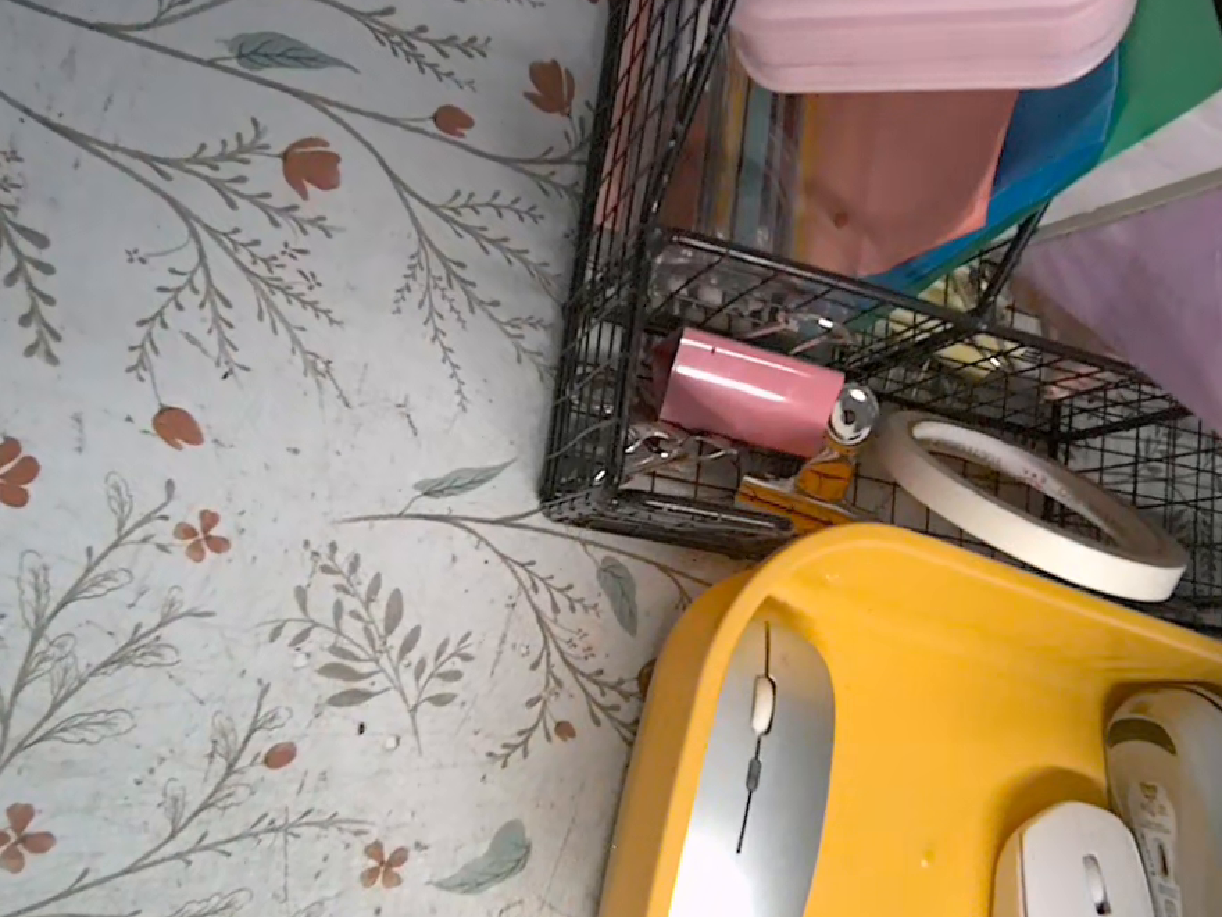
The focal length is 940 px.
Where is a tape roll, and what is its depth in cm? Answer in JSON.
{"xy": [1139, 564], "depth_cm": 24.4}
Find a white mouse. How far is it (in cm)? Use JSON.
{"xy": [749, 853], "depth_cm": 25.4}
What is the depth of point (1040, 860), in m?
0.305
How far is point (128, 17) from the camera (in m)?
0.241
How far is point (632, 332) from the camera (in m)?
0.214
